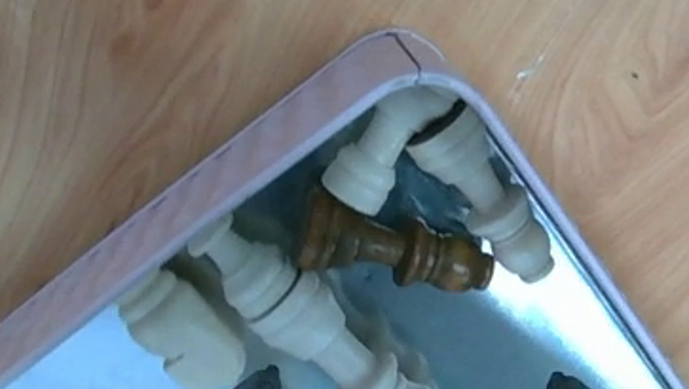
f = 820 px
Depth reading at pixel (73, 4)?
17.1 centimetres
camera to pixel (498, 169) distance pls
16.5 centimetres
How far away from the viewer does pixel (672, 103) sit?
18.1 centimetres
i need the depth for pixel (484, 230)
17.0 centimetres
